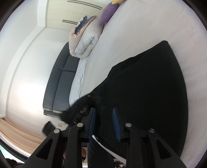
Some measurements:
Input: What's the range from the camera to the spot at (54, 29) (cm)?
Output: The spot at (54, 29) sits about 232.5 centimeters away.
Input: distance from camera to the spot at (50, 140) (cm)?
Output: 5.1 centimeters.
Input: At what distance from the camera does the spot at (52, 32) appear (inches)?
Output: Roughly 88.5 inches from the viewpoint.
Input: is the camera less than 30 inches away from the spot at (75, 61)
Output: no
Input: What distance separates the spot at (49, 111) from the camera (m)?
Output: Around 1.580 meters.
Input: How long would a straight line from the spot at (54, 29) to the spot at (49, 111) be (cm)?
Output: It comes to 343.1 centimeters.
